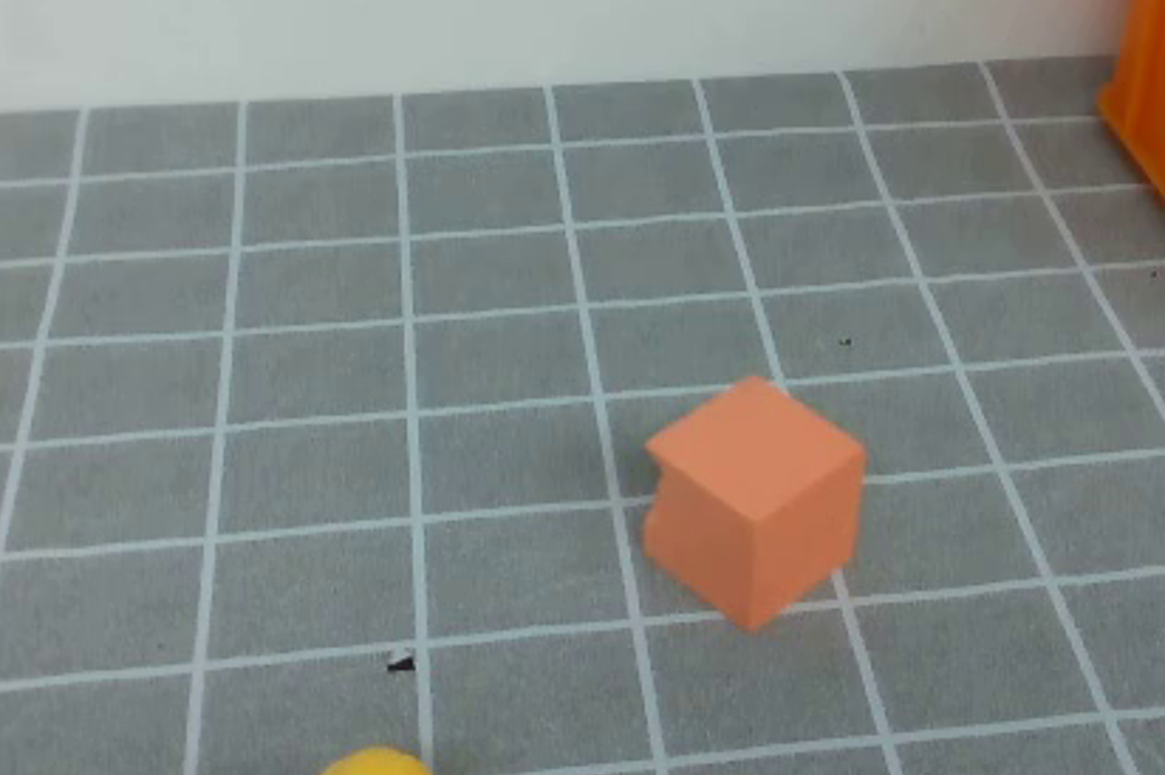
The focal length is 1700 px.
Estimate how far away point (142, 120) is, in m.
0.568
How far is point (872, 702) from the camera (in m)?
0.379
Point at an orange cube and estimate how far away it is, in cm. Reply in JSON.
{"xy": [759, 502], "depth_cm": 37.5}
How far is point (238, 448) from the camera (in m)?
0.444
